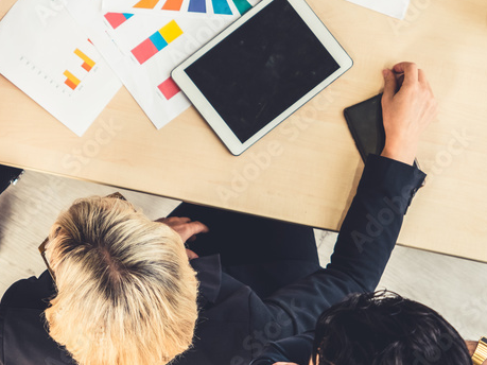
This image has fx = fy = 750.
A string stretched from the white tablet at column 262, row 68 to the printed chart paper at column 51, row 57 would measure 32 centimetres.
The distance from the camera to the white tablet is 110 centimetres.
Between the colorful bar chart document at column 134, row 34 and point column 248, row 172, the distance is 27 centimetres.
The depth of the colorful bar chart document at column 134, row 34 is 112 centimetres.
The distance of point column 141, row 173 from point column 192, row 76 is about 16 centimetres.
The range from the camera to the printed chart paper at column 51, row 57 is 113 centimetres.
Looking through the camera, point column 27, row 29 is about 113 centimetres away.
